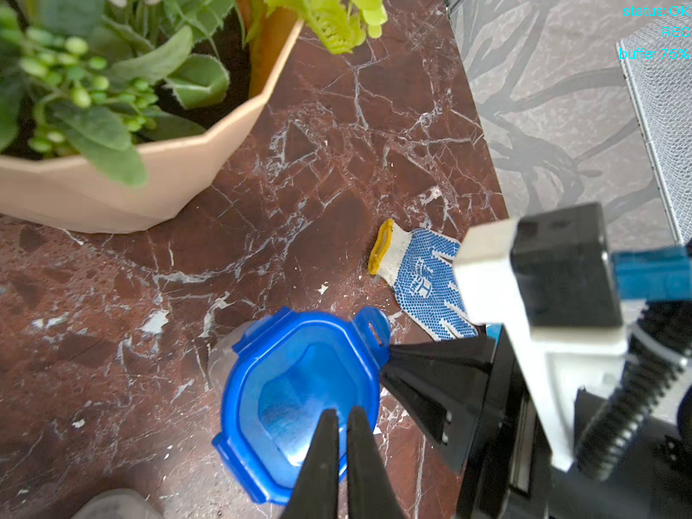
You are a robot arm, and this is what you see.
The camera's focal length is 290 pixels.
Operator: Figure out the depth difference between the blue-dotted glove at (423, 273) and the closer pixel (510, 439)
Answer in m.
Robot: The offset in depth of the blue-dotted glove at (423, 273) relative to pixel (510, 439) is 0.257 m.
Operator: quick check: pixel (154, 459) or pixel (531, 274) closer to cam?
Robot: Looking at pixel (154, 459) and pixel (531, 274), what sits nearer the lens is pixel (531, 274).
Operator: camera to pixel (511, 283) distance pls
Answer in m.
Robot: The camera sees pixel (511, 283) at a depth of 0.094 m.
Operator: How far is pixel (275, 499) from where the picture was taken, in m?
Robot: Pixel (275, 499) has a depth from the camera of 0.133 m.
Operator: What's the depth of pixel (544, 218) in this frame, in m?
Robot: As far as I can tell, pixel (544, 218) is 0.096 m from the camera.
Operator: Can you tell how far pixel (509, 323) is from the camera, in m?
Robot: The camera depth at pixel (509, 323) is 0.102 m.
